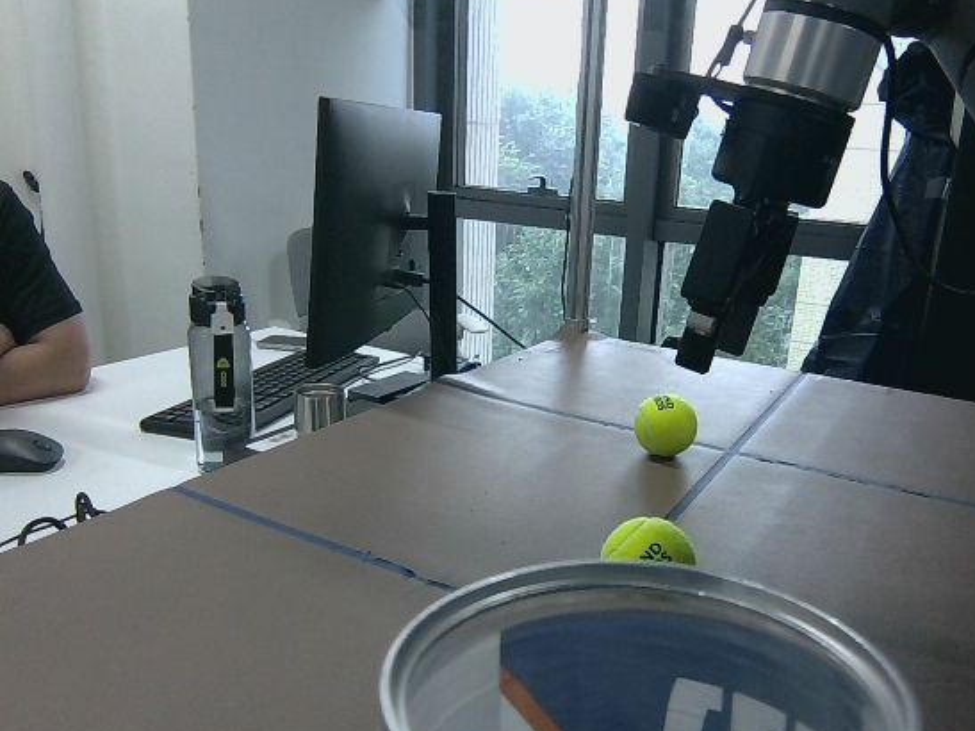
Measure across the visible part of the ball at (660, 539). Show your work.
Physical size ≈ 5.9 cm
Endpoints: (607, 536), (691, 542)
Size in pixels = √((691 − 607)² + (542 − 536)²) = 84 px
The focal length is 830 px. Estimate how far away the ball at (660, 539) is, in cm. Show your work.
Distance from the camera = focal length × physical size ÷ size in pixels = 830 × 5.9 ÷ 84 = 58.3 cm
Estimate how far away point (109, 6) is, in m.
2.07
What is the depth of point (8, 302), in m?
1.20
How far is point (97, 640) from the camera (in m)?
0.52
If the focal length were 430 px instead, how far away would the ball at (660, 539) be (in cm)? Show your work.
Distance from the camera = focal length × physical size ÷ size in pixels = 430 × 5.9 ÷ 84 = 30.2 cm
